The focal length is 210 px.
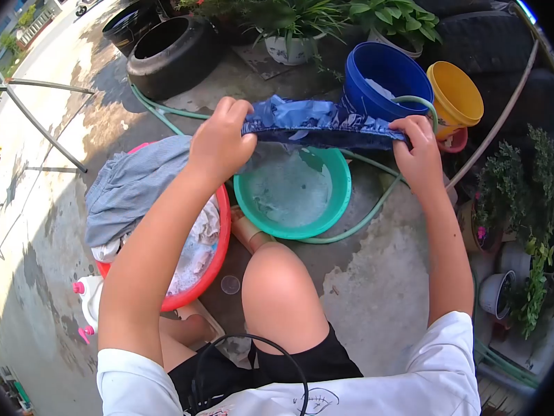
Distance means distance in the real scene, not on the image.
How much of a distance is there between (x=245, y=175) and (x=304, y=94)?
494 mm

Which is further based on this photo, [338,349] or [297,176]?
[297,176]

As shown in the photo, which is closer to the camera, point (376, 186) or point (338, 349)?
point (338, 349)

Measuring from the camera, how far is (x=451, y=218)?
0.747 feet

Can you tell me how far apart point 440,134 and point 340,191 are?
543 mm

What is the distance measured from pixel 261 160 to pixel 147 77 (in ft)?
2.29

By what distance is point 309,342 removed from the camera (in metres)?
0.26

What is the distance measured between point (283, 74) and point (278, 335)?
39.48 inches

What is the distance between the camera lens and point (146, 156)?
0.60m

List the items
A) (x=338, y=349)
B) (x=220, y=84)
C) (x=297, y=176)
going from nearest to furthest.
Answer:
(x=338, y=349), (x=297, y=176), (x=220, y=84)

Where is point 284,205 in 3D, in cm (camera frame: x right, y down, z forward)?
(2.6, -0.8, 72.7)

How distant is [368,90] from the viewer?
1.644 ft

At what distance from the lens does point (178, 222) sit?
0.742 feet

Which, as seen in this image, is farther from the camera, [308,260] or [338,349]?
[308,260]

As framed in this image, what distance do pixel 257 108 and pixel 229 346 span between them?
81.5 cm

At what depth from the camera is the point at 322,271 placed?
0.73 m

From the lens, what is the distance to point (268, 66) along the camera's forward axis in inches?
33.81

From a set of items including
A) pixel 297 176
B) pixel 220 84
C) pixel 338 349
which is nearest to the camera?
pixel 338 349

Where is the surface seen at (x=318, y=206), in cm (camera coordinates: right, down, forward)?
(14.3, -0.5, 73.2)

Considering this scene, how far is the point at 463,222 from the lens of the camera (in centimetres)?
64.5

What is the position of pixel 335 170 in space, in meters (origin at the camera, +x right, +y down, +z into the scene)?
(0.200, -0.126, 0.700)

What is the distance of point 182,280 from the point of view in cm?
61.0

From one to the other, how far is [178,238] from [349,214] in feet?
2.24
